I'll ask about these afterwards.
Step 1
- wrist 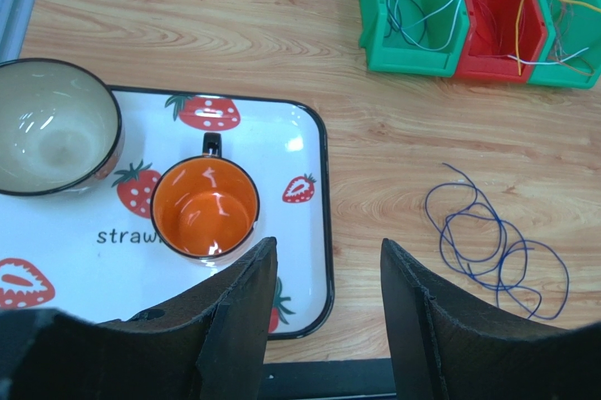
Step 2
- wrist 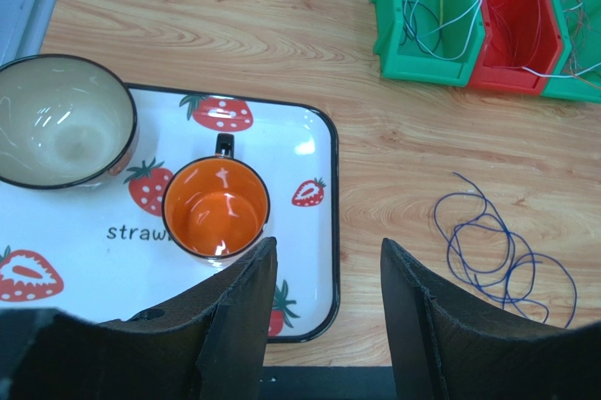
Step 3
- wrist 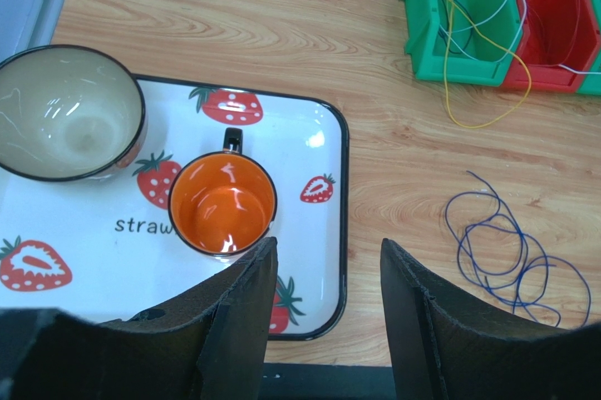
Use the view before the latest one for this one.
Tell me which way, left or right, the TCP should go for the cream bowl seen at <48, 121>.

Left, no doubt.

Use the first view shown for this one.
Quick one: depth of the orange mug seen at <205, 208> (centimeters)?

Close to 37.3 cm.

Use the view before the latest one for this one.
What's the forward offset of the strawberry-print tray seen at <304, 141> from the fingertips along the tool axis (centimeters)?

Around 25.1 cm forward.

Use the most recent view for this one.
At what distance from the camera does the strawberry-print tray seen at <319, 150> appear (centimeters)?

About 42.0 cm from the camera.

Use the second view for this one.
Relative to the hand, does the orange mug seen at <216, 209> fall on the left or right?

Pretty sure it's left.

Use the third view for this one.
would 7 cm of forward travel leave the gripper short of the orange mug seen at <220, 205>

yes

